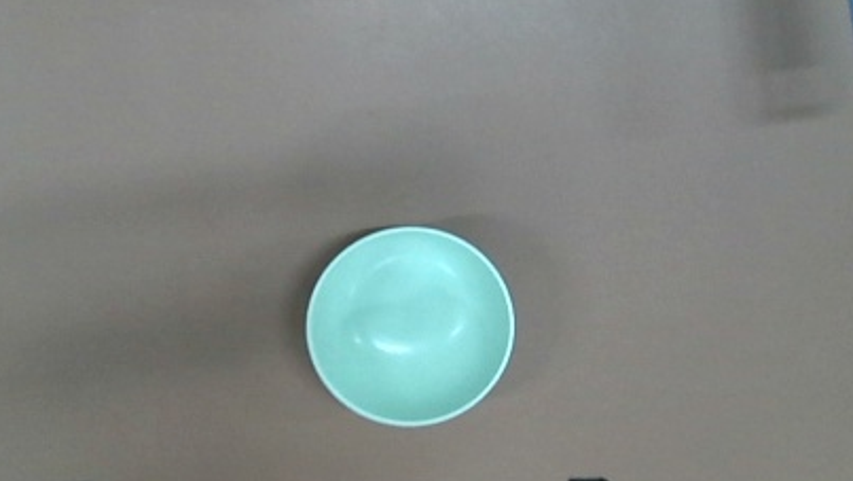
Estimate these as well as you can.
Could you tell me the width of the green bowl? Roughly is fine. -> Approximately 14 cm.
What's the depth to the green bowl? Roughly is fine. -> Approximately 57 cm.
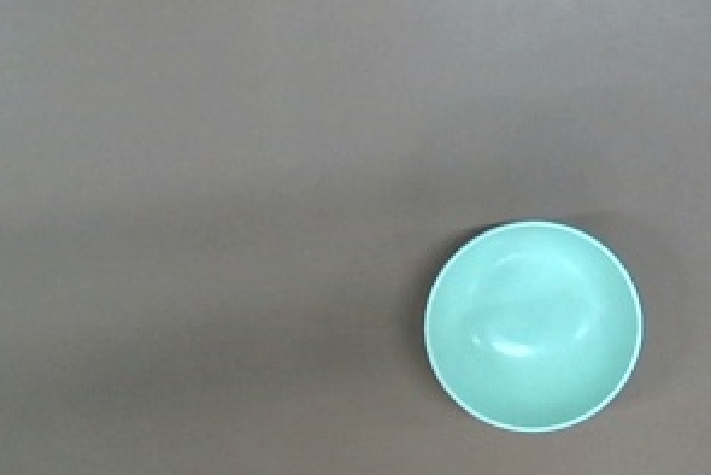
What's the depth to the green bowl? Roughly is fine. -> Approximately 62 cm.
